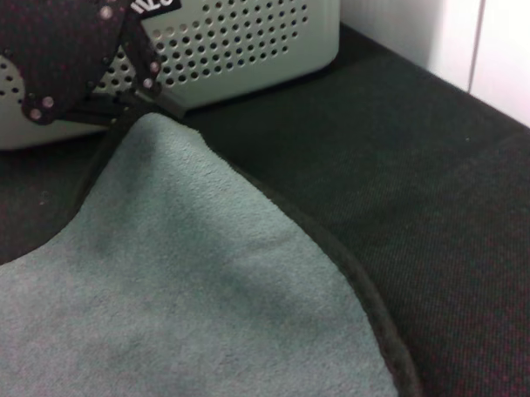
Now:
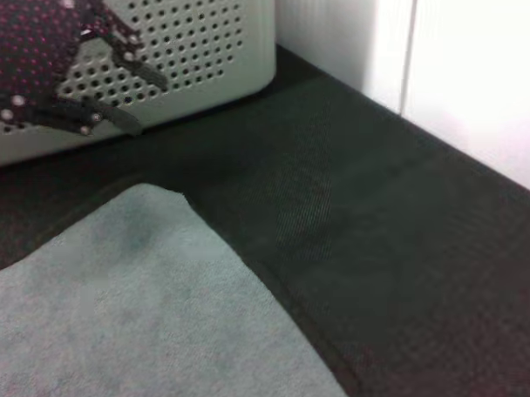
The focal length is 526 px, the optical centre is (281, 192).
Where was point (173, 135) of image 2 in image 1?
[236, 112]
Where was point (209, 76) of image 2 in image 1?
[273, 52]
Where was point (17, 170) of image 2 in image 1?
[87, 143]
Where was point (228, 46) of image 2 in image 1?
[293, 22]
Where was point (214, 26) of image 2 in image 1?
[280, 1]
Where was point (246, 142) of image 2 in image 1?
[309, 119]
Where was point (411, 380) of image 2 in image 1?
[488, 363]
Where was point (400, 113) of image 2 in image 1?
[469, 89]
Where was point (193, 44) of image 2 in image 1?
[258, 20]
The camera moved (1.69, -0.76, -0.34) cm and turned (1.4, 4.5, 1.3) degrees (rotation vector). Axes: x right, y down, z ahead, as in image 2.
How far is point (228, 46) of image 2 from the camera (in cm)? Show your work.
Match in image 1: (293, 22)
Lens distortion: small
Corrected for the turn = (293, 22) rotated by (-1.4, -4.5, -1.3) degrees = (248, 36)
Shift in x = 248 - 228 = 20 px
Pixels from centre = 248 - 281 = -33 px
Depth = (focal length · move right - pixels from centre · move ahead) / shift = (526 · 1.69 - (-33) · (-0.34)) / 20 = (888.94 - 11.22) / 20 = 877.72 / 20 = 43.9 cm
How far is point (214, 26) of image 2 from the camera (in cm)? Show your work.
Match in image 1: (280, 1)
Lens distortion: small
Corrected for the turn = (280, 1) rotated by (-1.4, -4.5, -1.3) degrees = (235, 15)
Shift in x = 235 - 214 = 21 px
Pixels from centre = 235 - 281 = -46 px
Depth = (focal length · move right - pixels from centre · move ahead) / shift = (526 · 1.69 - (-46) · (-0.34)) / 21 = (888.94 - 15.64) / 21 = 873.3 / 21 = 41.6 cm
